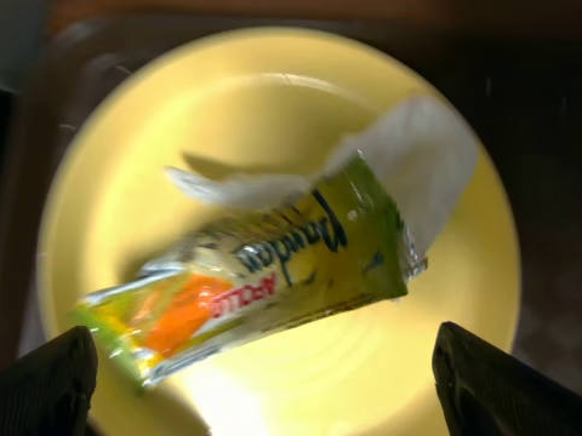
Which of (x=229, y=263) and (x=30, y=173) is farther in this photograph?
(x=30, y=173)

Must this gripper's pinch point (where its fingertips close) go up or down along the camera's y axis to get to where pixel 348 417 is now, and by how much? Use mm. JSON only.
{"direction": "down", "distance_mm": 47}

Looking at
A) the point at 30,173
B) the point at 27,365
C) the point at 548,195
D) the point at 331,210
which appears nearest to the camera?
the point at 27,365

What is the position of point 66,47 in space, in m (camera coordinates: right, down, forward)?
(-0.109, -0.083, 0.180)

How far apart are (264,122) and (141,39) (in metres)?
0.076

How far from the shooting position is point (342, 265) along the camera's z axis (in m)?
0.134

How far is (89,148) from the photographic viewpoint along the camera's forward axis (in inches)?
6.40

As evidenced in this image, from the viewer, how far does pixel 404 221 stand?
132 millimetres

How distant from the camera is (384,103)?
156mm

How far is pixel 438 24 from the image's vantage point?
6.65 inches

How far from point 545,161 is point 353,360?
0.109 meters

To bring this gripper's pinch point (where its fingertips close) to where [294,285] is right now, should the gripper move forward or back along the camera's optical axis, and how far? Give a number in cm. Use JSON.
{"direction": "forward", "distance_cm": 4.4}

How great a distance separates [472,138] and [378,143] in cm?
3.3

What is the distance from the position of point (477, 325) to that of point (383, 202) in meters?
0.061

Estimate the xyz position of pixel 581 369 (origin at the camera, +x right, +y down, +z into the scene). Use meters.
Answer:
(0.108, 0.057, 0.157)

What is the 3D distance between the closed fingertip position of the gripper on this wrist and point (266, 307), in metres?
0.049

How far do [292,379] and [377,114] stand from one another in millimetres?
115

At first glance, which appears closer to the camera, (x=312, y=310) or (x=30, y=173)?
(x=312, y=310)

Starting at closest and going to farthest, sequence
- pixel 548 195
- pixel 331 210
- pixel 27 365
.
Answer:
1. pixel 27 365
2. pixel 331 210
3. pixel 548 195

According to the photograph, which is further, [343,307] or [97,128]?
[97,128]

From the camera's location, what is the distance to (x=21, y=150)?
17.9 cm

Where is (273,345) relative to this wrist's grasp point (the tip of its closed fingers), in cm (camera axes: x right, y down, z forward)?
(0.1, 2.0, 7.4)

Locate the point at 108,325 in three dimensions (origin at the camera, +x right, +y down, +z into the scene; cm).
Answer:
(-7.5, 4.4, 15.6)

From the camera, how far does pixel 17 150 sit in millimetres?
179

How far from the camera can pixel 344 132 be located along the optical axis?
164 mm

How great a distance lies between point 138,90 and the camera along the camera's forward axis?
0.525 feet

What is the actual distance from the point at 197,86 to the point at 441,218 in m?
0.109
